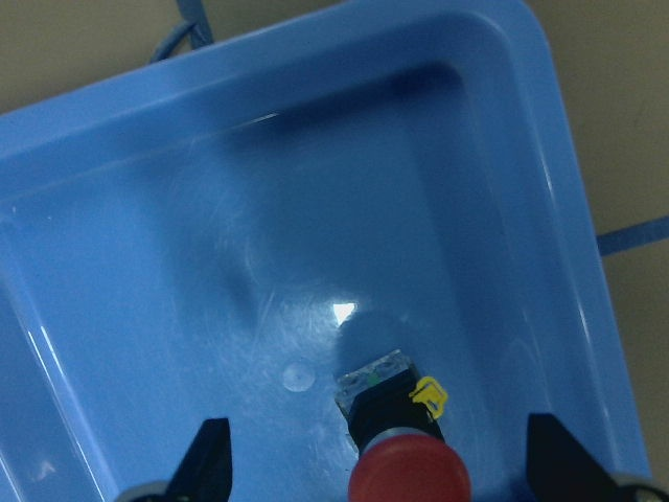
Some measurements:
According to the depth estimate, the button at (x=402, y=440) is 14.9 cm from the camera.
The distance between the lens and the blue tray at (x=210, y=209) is 20.5 cm.
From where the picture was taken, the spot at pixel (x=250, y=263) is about 20.9 cm away.
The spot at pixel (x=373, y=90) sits 19.7 cm from the camera.
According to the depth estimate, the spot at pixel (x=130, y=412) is 21.8 cm from the camera.
